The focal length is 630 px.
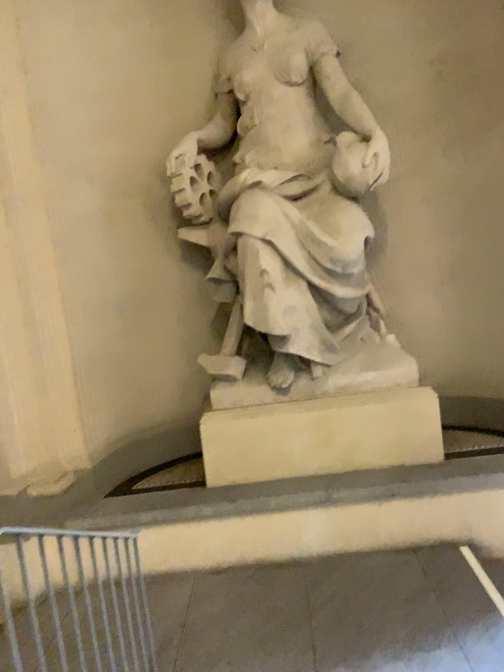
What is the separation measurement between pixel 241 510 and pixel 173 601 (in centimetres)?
65

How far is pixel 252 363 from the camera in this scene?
14.3ft

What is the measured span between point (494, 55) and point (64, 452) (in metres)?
3.88

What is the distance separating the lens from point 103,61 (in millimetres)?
4547

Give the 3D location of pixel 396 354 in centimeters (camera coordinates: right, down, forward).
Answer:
(99, 13, 430)

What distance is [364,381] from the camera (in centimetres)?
419

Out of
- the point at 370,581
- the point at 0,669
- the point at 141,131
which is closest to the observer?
the point at 0,669

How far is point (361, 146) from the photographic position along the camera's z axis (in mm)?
3896

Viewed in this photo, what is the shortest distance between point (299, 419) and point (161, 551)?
1227mm

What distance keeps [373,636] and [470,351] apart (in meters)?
2.36

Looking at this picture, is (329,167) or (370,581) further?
(329,167)

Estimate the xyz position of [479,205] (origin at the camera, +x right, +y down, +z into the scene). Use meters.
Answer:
(1.62, -0.93, 4.44)

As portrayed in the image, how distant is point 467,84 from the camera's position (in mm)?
4282

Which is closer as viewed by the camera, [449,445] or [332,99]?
[332,99]

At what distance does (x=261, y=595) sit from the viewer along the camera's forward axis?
3678 millimetres

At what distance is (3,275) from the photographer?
3941 mm

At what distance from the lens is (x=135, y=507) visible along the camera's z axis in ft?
13.1

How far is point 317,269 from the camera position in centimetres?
394

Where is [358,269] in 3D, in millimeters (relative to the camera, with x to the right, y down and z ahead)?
(685, -425, 4017)

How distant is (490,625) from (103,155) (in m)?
3.87

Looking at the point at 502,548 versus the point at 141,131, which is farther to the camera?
the point at 141,131

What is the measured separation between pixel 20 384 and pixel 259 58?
8.94 ft

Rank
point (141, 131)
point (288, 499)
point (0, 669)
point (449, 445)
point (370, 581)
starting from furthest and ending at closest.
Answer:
point (141, 131), point (449, 445), point (288, 499), point (370, 581), point (0, 669)
